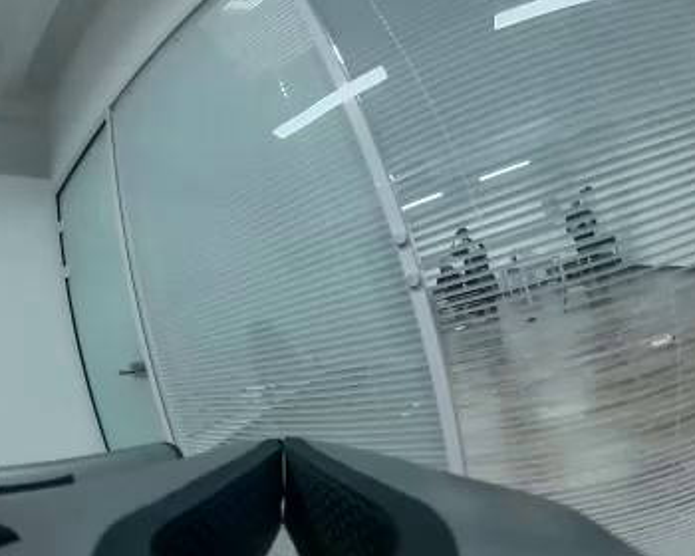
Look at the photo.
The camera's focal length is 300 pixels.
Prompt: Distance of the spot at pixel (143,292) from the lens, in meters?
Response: Its depth is about 1.154 m.

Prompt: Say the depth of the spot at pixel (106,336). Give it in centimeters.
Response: It's 135.4 cm away.

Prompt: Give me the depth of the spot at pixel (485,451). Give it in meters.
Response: Around 0.669 m.

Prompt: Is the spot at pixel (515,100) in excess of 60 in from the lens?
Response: no

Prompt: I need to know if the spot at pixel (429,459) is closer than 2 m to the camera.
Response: yes

